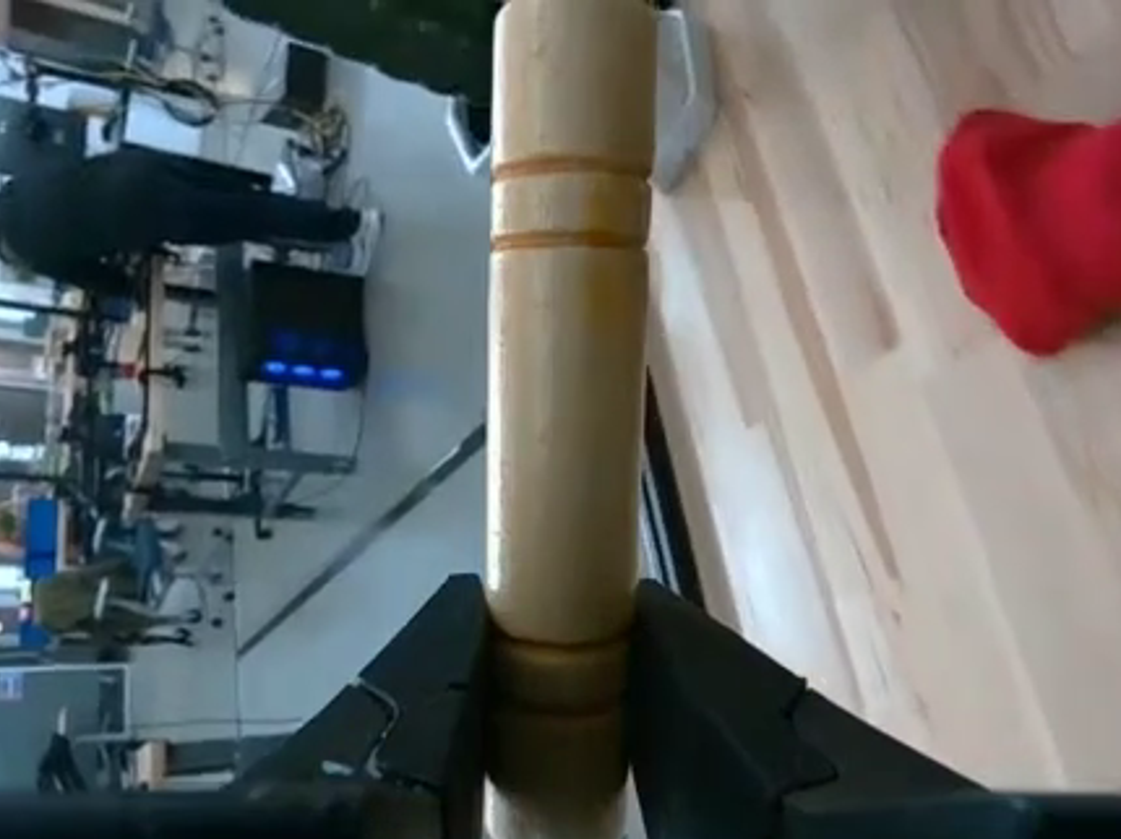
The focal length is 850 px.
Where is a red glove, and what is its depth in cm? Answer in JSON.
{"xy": [1096, 217], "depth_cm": 29.9}
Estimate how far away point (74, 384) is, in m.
3.50
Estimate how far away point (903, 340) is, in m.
0.43
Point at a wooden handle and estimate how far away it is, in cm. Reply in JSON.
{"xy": [574, 42], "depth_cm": 7.9}
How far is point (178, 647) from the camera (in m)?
4.39
